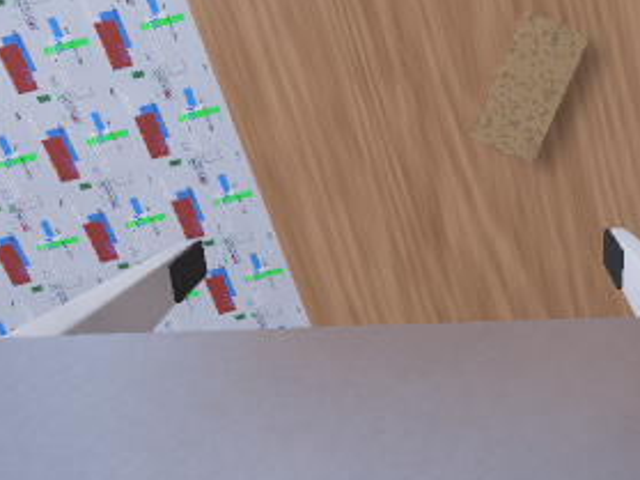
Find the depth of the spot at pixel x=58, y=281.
1282 millimeters
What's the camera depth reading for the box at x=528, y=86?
328 millimeters
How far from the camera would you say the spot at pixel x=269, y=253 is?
1173 millimeters
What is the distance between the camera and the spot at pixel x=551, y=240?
397 millimeters
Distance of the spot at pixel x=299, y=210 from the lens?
427 millimeters
